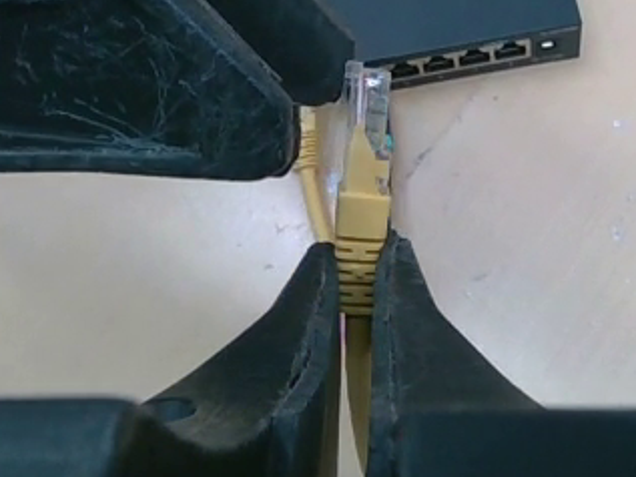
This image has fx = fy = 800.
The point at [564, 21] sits 29 cm from the camera.
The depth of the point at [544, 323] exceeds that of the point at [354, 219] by 14 cm.
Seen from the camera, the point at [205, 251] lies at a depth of 32 cm.
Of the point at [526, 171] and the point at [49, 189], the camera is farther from the point at [49, 189].
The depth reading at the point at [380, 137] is 14 cm.
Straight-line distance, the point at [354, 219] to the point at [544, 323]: 16 cm.
